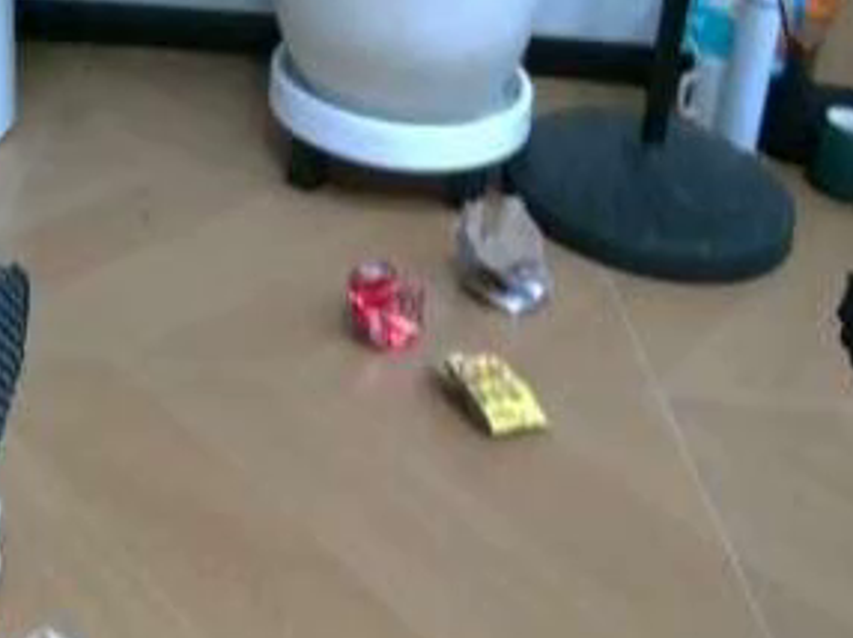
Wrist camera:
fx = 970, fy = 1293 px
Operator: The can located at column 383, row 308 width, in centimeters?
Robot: 8.9 cm
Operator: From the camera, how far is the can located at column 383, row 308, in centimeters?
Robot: 109.5 cm
